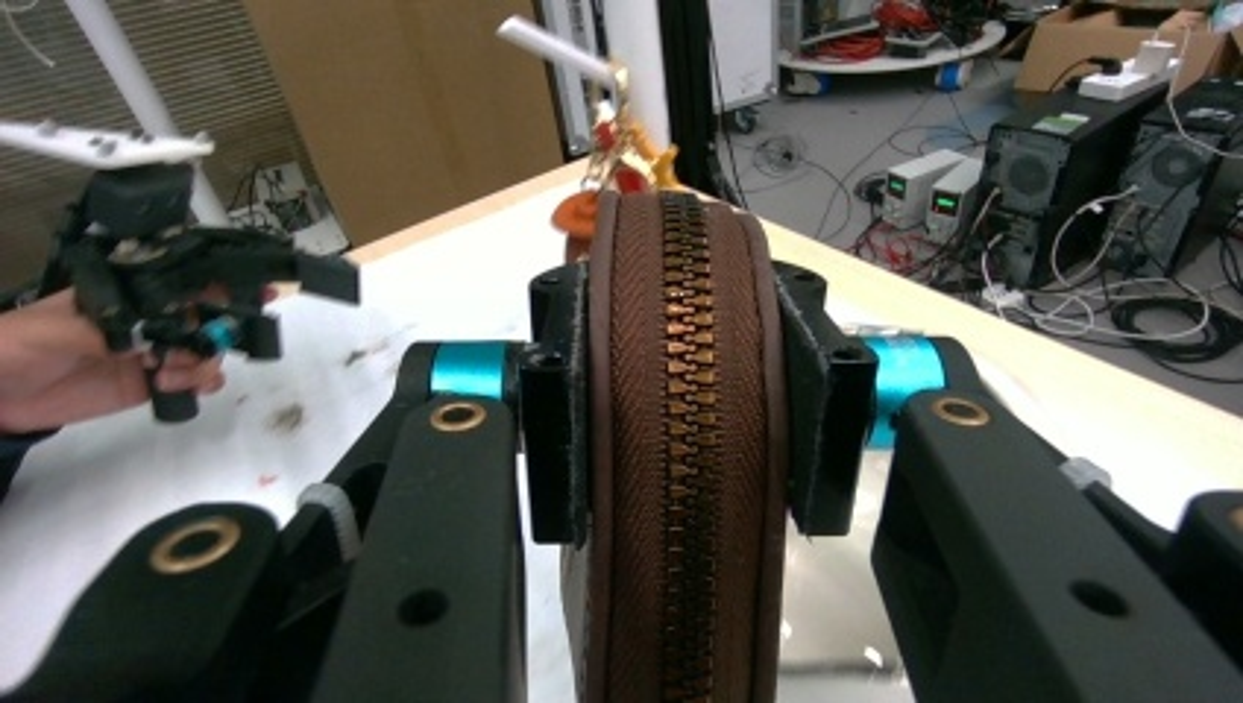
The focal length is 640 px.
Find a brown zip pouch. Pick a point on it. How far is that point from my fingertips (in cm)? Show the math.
Where the fingertips would meet: pixel (671, 388), depth ≈ 11.2 cm
Brown zip pouch: pixel (669, 578), depth ≈ 8.9 cm
Forward = object depth − fingertip depth = 8.9 − 11.2 = -2.3 cm
Right of the fingertips ≈ -0.2 cm
Down from the fingertips ≈ 2.5 cm
Distance = √(forward² + right² + down²) = √((-2.3)² + (-0.2)² + 2.5²) = 3.4 cm
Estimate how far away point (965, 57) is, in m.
2.557
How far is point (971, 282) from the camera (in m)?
1.515
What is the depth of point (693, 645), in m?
0.092
